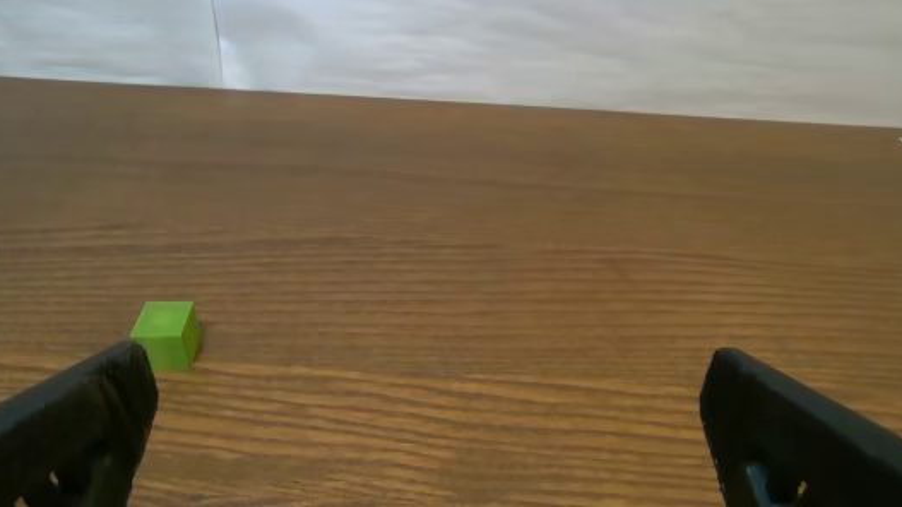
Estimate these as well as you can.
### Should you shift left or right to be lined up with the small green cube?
Left

